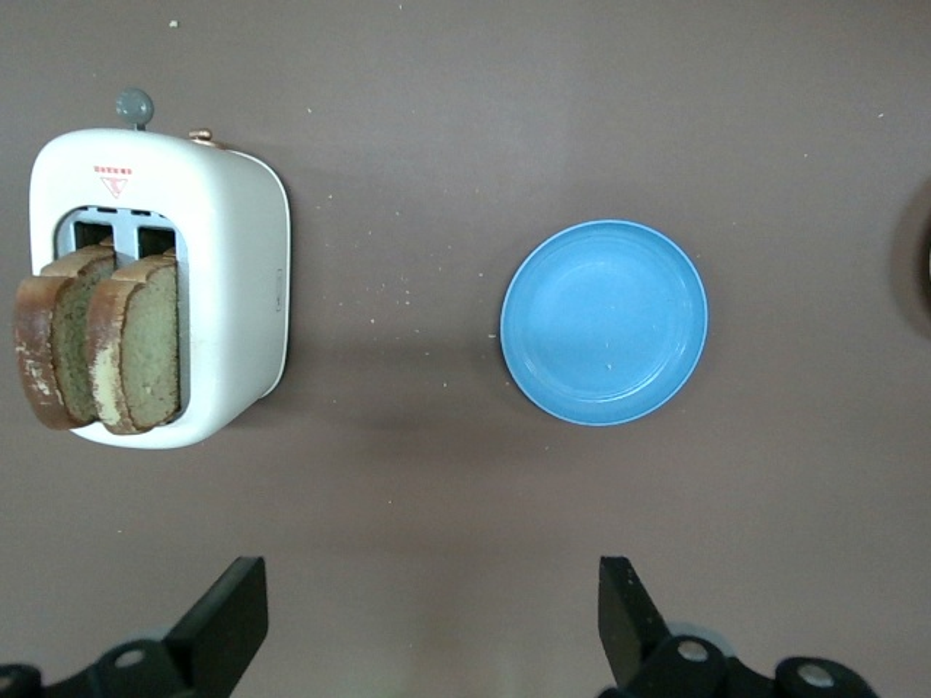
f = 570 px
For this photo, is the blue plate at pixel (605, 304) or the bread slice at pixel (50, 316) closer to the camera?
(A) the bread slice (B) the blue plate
(A)

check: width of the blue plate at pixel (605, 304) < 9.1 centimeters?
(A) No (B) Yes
(A)

